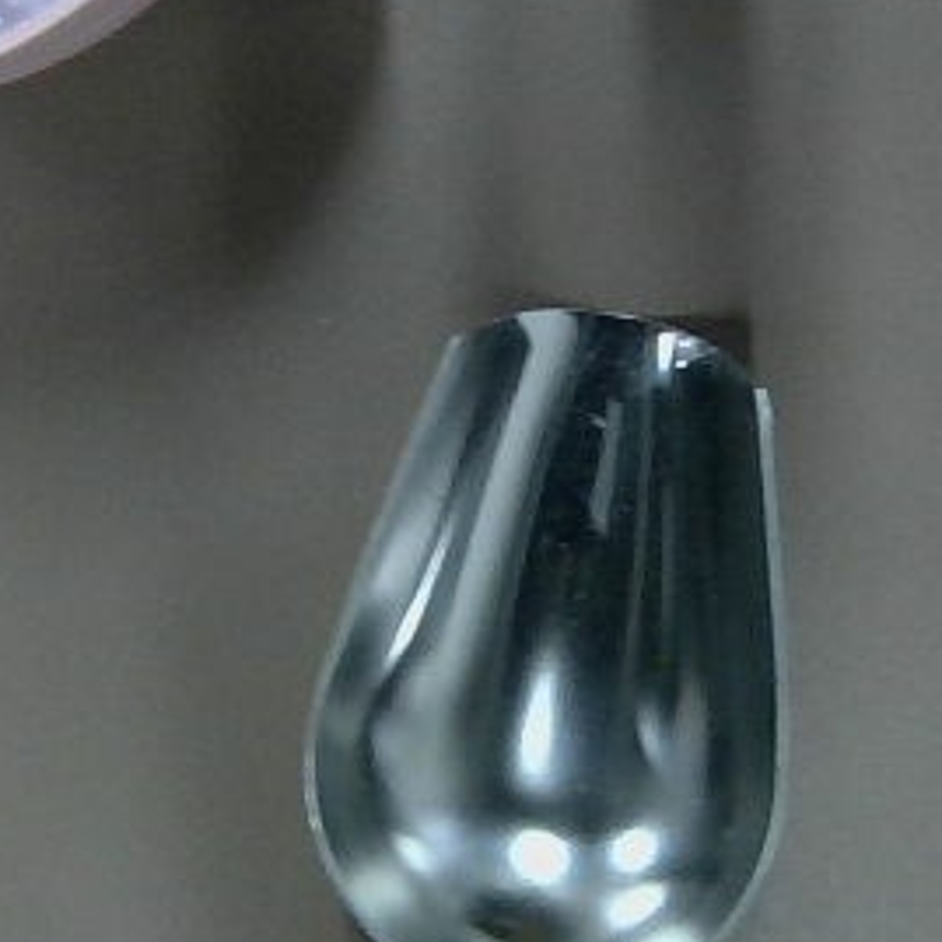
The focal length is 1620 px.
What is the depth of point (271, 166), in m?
0.382
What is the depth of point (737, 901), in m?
0.337
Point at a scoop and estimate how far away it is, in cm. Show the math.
Location: (548, 719)
Opposite edges: (306, 775), (779, 775)
Size in the image = 779 - 306 = 473 px
Real size ≈ 10.1 cm
Distance = focal length * real size / size in the image = 1620 * 10.1 / 473 = 34.6 cm
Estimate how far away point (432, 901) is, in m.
0.334
